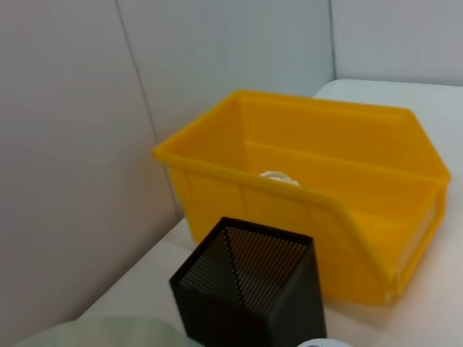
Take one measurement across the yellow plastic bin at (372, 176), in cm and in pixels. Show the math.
Physical size ~ 24.0 cm
Edges: (171, 177), (443, 213)
Size in pixels = sqrt((443 - 171)**2 + (213 - 177)**2) = 274 px
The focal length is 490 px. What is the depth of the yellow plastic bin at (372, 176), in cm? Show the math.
Depth = focal length * physical size / size in pixels = 490 * 24.0 / 274 = 42.9 cm
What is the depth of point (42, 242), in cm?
42.8
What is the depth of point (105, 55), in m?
0.45
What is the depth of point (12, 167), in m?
0.39
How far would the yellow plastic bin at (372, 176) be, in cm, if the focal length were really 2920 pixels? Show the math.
Depth = focal length * physical size / size in pixels = 2920 * 24.0 / 274 = 255.8 cm
